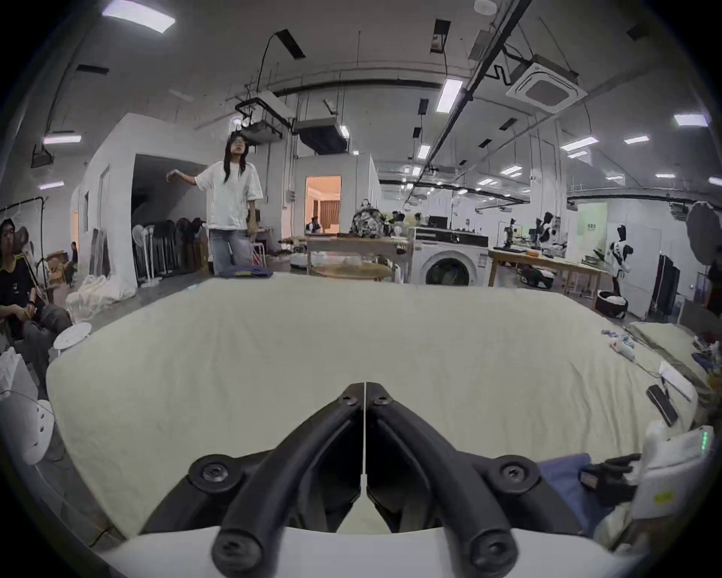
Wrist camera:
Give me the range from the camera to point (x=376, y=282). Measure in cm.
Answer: 103.9
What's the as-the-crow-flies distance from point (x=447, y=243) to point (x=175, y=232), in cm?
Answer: 503.1
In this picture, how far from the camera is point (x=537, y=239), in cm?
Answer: 347.4
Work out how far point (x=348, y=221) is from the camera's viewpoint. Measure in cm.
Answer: 623.7
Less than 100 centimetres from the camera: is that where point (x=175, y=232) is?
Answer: no
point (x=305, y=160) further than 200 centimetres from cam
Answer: yes
